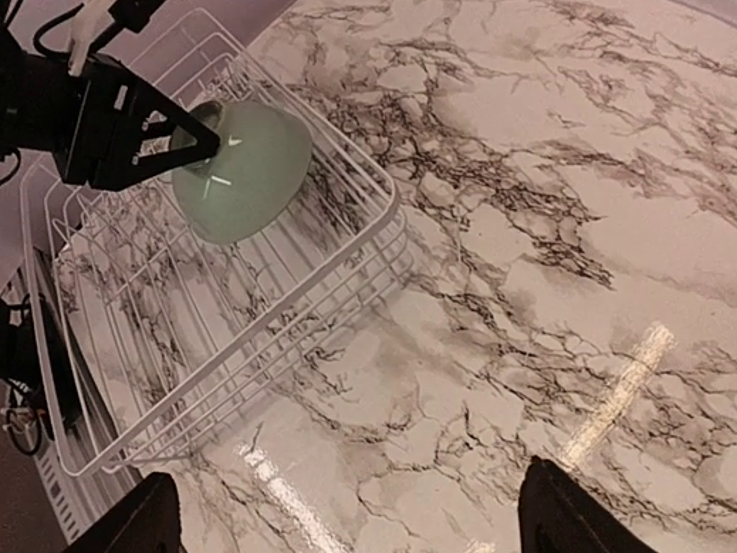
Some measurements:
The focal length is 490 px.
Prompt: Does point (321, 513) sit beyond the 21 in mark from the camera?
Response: no

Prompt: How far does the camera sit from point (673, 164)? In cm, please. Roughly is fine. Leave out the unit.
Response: 33

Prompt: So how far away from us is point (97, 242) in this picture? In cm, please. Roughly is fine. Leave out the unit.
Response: 56

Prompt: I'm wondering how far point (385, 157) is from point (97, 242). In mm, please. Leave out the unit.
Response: 386

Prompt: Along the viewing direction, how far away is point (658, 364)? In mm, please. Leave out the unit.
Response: 289

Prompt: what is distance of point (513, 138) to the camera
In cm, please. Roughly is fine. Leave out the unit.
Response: 40

